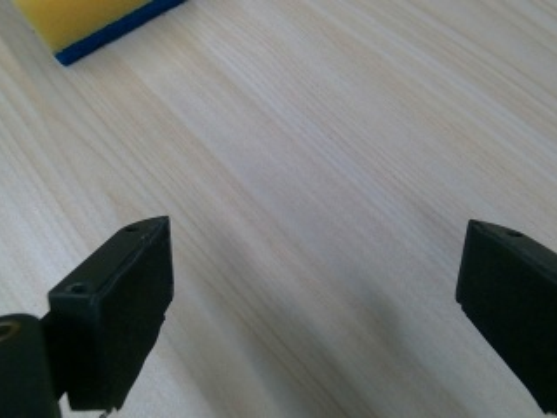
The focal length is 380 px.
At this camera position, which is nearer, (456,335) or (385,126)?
(456,335)

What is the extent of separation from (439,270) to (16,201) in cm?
15.7

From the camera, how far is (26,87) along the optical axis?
15.8 centimetres

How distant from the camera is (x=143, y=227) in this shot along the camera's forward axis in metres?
0.087

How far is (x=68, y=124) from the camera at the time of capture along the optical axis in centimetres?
15.2

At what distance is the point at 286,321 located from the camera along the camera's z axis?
0.417ft

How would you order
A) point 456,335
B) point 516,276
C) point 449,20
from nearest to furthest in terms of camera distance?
point 516,276
point 456,335
point 449,20

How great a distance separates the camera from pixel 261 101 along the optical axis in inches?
6.12

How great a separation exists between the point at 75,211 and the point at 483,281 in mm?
134

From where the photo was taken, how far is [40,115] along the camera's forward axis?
0.505 ft

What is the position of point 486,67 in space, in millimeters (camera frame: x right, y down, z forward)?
(88, -60, 159)

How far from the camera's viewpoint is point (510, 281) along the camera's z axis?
0.076 meters

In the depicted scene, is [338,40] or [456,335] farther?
[338,40]

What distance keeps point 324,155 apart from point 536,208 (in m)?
0.081

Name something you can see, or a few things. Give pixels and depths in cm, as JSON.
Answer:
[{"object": "sponge", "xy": [87, 21], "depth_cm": 15.1}]

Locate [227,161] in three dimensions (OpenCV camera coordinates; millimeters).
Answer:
(-20, -19, 147)

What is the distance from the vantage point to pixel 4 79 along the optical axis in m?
0.160

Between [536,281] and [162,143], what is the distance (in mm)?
129
